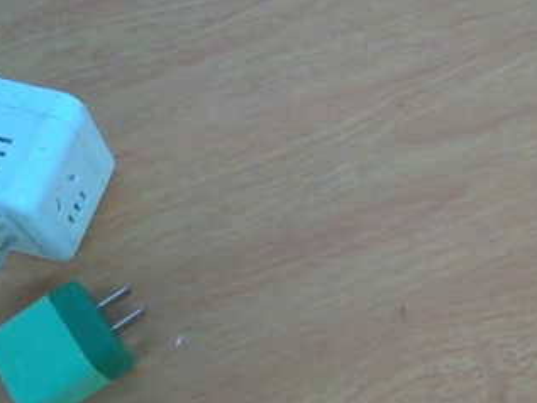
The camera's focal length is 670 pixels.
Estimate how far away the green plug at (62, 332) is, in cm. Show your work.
Real size ≈ 4.4 cm
Edges: (40, 298), (100, 388)
Size in pixels = √((100 − 40)² + (388 − 298)²) = 108 px
Distance from the camera = focal length × real size / size in pixels = 670 × 4.4 / 108 = 27.3 cm
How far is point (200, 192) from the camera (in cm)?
32.5
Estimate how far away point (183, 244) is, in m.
0.313
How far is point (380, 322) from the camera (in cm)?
30.1
